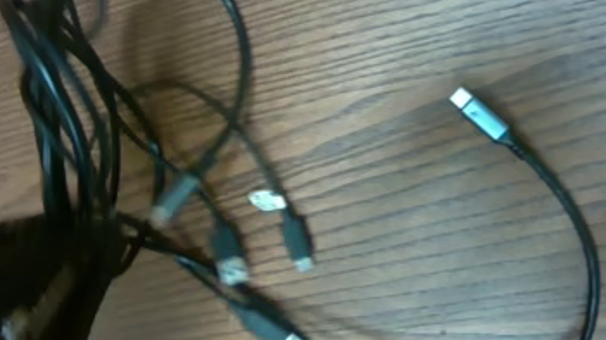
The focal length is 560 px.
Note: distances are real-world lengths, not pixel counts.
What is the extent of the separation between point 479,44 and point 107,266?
7.16 inches

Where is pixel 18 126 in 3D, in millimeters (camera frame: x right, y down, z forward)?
(-172, -26, 349)

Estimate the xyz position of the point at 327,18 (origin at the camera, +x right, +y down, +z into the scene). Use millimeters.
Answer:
(12, -73, 268)

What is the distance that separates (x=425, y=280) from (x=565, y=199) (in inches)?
3.02

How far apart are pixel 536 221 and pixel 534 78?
65 millimetres

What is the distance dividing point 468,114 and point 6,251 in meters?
0.189

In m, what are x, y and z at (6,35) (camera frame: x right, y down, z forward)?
(-0.175, -0.080, 0.338)

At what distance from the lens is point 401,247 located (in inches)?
10.86

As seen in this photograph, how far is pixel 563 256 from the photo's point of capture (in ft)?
0.816

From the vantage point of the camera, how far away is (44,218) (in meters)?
0.227

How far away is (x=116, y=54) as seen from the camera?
313mm

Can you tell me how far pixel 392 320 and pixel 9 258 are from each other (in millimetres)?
179

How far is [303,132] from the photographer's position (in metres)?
0.283

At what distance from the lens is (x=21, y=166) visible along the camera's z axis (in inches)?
13.94

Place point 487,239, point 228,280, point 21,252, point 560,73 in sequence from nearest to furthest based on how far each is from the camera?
point 21,252, point 560,73, point 487,239, point 228,280

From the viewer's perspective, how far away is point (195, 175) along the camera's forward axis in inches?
12.21

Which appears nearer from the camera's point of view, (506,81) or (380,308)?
(506,81)

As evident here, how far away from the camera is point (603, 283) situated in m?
0.245

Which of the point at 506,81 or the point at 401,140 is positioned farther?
the point at 401,140

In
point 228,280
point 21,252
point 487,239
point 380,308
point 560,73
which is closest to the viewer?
point 21,252

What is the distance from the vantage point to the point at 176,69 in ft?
0.992

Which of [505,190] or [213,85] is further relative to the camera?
[213,85]
